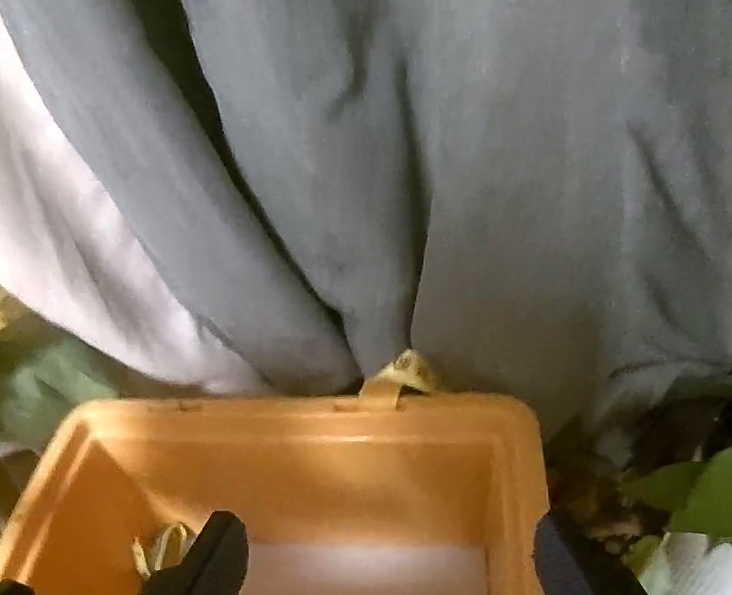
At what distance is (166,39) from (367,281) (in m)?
0.169

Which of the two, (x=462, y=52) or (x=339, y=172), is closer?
(x=462, y=52)

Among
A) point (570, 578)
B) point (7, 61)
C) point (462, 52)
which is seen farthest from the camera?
point (7, 61)

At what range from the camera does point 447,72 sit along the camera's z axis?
167mm

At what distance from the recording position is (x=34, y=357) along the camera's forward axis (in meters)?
0.303

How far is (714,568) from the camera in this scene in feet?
0.540

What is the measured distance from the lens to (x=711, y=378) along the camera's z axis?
31.9 cm

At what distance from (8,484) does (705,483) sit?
42.4cm

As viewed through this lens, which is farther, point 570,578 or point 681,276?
point 681,276

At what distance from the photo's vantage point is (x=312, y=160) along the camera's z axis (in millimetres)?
238

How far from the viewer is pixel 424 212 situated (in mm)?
263

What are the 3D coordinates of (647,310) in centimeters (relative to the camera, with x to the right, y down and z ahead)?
(20.4, 0.3, 33.5)

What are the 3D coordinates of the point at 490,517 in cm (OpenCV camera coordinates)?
(7.5, 13.0, 28.3)

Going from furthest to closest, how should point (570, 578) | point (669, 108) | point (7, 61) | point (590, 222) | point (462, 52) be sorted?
point (7, 61), point (669, 108), point (590, 222), point (462, 52), point (570, 578)

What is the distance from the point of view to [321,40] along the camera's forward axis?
208 mm

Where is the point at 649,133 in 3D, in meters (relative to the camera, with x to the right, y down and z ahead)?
(0.154, -0.097, 0.246)

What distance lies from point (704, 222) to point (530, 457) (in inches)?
6.51

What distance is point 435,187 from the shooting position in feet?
0.657

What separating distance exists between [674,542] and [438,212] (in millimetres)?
183

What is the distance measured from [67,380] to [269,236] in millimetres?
176

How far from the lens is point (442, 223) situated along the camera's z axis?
0.210 m

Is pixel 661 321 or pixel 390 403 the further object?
pixel 661 321

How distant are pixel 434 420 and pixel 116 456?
21.6 cm
